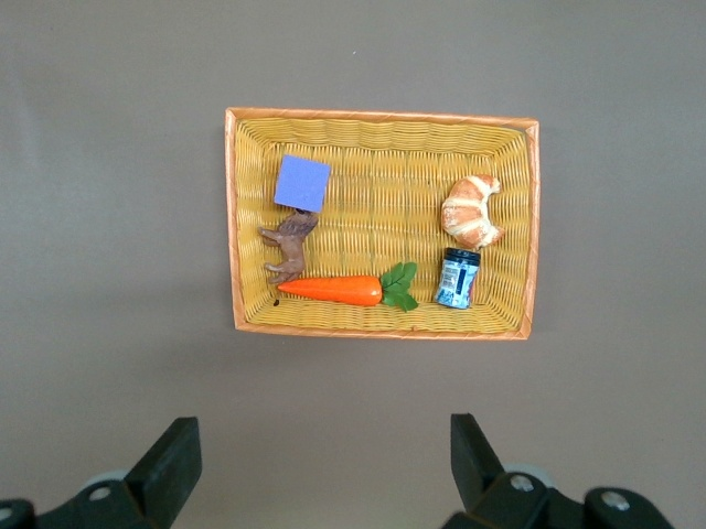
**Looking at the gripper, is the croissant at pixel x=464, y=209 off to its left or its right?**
right

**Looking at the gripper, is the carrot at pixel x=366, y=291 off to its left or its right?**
right

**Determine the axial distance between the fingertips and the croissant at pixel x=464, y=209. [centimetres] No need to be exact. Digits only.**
41

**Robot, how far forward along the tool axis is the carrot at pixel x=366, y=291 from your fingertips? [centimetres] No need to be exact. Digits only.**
42

